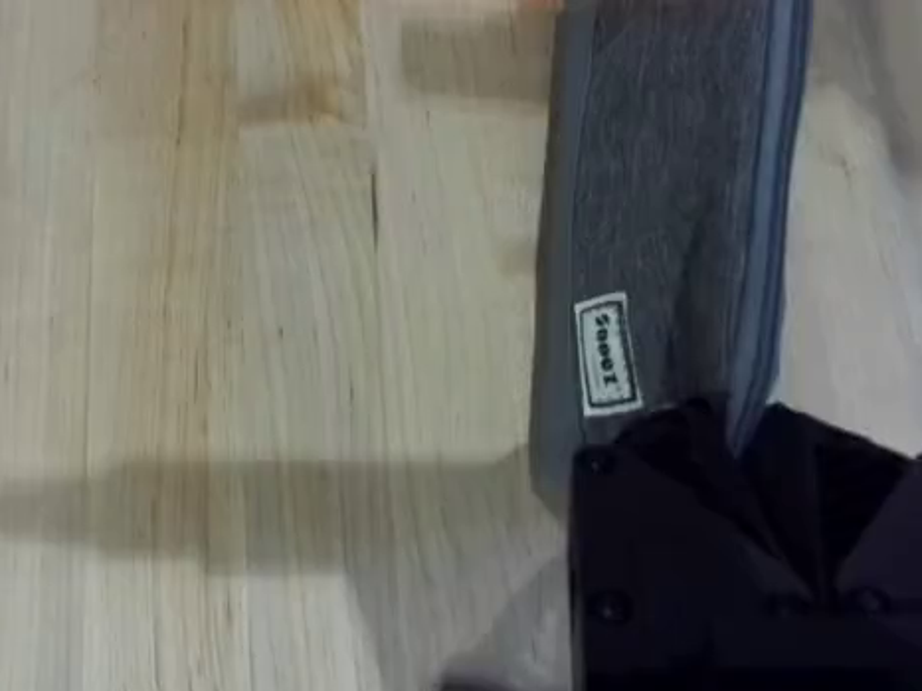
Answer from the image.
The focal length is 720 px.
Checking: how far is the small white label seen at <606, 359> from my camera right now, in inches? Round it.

approximately 9 in

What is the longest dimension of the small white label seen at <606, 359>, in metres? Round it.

approximately 0.04 m

